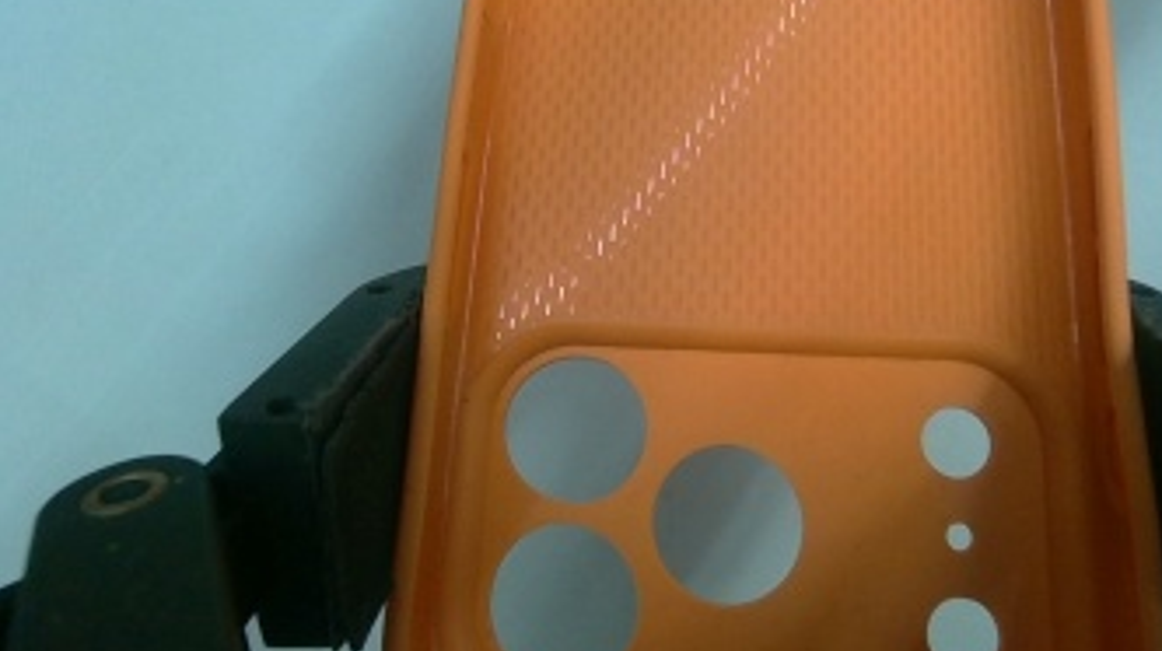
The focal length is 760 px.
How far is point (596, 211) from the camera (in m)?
0.09
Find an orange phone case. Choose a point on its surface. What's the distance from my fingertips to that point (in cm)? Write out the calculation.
Where the fingertips would meet: at (747, 272), depth: about 11.2 cm
Orange phone case: at (778, 204), depth: about 8.5 cm
Forward = object depth - fingertip depth = 8.5 - 11.2 = -2.7 cm
Right of the fingertips: about 0.1 cm
Down from the fingertips: about -0.8 cm
Straight-line distance = sqrt(forward^2 + right^2 + down^2) = sqrt((-2.7)^2 + 0.1^2 + (-0.8)^2) = 2.8 cm
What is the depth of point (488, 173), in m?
0.09
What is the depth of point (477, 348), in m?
0.08
